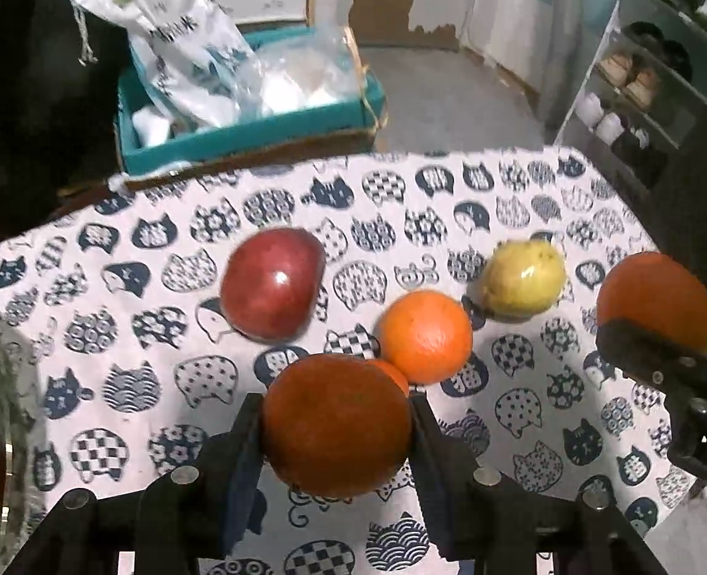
<question>depth of the cat-print tablecloth seen at (139, 371)
(Unit: centimeters) Answer in a sentence.</question>
<answer>I'd say 21.3 cm.</answer>
<question>How much greater is the camera distance to pixel (66, 157) than to pixel (117, 436)? (Unit: centimeters) Tell me briefly.</question>
<answer>Something like 32.3 cm.</answer>
<question>Judging from the image, how far is the teal box seen at (243, 136) from pixel (538, 196)? (Unit: centimeters) Answer in a sentence.</question>
<answer>I get 34.2 cm.</answer>
<question>Could you check if the teal box seen at (243, 136) is closer to the camera than 30 cm? Yes or no?</question>
<answer>no</answer>
<question>Not the pixel distance, the real one: how far is pixel (229, 571) from the cat-print tablecloth seen at (139, 371)? (Unit: centimeters) Tell me briefly.</question>
<answer>Just about 13.8 cm.</answer>
